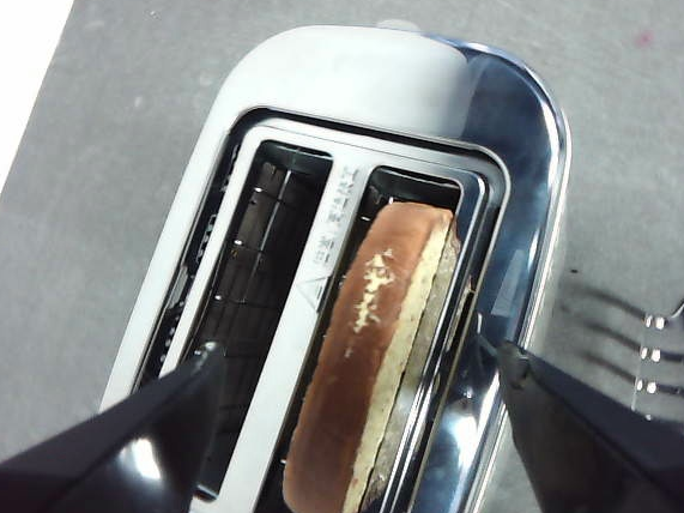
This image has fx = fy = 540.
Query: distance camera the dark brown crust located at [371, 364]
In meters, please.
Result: Somewhere near 0.144m.
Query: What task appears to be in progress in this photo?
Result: A gripper appears to be placing a slice of bread into a toaster or taking it out.
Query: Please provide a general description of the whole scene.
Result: The photo looks down on a shiny, silver two-slot toaster, with a slice of bread in one slot and the other slot empty. Two dark gripper fingers reach in from the lower part of the view. Part of a metallic wire object is visible at the right edge.
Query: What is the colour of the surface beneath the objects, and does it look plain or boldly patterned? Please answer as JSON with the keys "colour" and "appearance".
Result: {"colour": "grey", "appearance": "plain"}
